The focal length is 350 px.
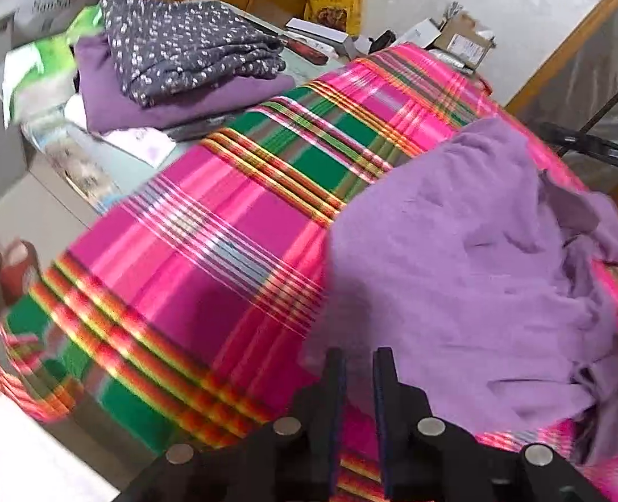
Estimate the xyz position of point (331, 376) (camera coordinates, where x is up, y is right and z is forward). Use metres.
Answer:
(-0.037, 0.006, 0.098)

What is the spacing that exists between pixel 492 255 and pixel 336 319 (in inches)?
6.29

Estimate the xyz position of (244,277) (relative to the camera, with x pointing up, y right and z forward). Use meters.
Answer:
(-0.014, -0.034, 0.182)

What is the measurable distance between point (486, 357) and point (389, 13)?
1500 millimetres

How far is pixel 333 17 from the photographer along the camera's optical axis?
1.20m

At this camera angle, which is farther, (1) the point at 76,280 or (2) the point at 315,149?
(2) the point at 315,149

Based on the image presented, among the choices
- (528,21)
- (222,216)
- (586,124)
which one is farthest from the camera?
(586,124)

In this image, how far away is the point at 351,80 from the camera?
36.5cm

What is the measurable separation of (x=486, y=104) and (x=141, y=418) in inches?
27.30

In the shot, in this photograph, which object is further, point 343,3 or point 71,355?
point 343,3

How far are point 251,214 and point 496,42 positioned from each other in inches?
56.67

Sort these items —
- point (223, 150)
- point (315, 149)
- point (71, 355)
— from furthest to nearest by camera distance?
1. point (315, 149)
2. point (223, 150)
3. point (71, 355)

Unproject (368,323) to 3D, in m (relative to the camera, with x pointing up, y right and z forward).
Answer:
(-0.037, 0.030, 0.173)

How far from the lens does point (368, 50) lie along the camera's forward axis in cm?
133.8

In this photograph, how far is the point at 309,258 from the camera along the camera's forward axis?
205 mm

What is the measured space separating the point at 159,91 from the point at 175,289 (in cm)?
27.6

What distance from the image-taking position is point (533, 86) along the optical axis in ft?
3.68

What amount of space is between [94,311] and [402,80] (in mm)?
453

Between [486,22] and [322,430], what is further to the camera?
[486,22]

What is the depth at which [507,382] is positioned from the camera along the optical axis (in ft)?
0.64

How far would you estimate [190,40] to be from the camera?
1.257 ft

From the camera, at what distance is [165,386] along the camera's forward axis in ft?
0.45

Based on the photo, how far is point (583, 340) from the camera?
242 millimetres
